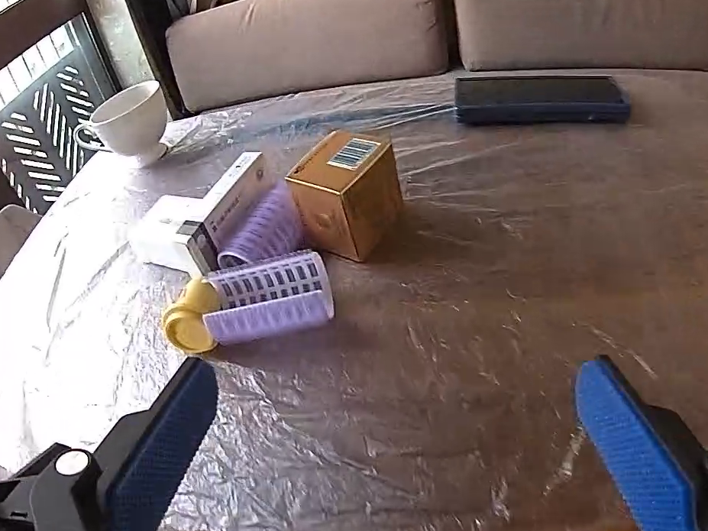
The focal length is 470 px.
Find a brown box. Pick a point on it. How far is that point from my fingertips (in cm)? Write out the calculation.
Where the fingertips would meet: pixel (404, 367), depth ~ 12.9 cm
Brown box: pixel (347, 199), depth ~ 26.6 cm
Ahead = object depth - fingertip depth = 26.6 - 12.9 = 13.7 cm
Right of the fingertips ~ -3.1 cm
Down from the fingertips ~ -5.8 cm
Distance = sqrt(ahead**2 + right**2 + down**2) = sqrt(13.7**2 + (-3.1)**2 + (-5.8)**2) = 15.2 cm
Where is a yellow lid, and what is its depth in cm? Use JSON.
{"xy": [183, 325], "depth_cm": 24.7}
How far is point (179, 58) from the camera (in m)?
1.43
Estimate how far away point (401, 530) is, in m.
0.18
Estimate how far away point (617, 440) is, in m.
0.09
